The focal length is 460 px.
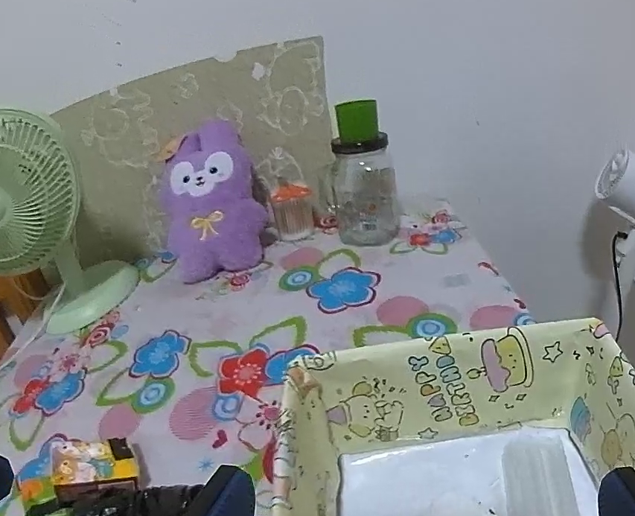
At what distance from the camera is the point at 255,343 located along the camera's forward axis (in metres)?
0.465

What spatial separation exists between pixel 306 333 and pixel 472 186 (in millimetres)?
427

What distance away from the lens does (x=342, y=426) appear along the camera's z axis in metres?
0.285

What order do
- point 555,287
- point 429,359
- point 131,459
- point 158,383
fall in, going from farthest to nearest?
1. point 555,287
2. point 158,383
3. point 131,459
4. point 429,359

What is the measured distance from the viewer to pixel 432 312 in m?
0.452

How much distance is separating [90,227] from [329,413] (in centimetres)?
62.7

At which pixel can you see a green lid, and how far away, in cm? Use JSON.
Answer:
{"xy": [358, 121], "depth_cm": 55.0}

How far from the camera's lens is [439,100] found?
2.197ft

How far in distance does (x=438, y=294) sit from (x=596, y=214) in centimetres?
49.3

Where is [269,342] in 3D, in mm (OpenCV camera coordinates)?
(-50, 84, 463)

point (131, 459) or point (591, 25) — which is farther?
point (591, 25)

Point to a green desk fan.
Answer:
(9,192)

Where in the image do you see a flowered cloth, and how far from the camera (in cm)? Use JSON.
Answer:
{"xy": [348, 291], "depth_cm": 51.7}

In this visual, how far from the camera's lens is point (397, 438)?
285 millimetres

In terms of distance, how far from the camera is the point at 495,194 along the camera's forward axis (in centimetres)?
73.8

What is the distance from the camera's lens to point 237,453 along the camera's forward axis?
33.9cm

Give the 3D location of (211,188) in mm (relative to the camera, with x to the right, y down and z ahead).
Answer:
(-144, -96, 607)

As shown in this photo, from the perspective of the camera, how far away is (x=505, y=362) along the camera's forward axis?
0.843 feet

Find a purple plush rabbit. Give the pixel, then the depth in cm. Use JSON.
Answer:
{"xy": [208, 205], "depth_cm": 60.2}

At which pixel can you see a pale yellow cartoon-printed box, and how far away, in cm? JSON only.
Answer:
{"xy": [450, 387], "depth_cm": 26.6}

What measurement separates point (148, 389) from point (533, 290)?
71.7 centimetres

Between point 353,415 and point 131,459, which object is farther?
point 131,459
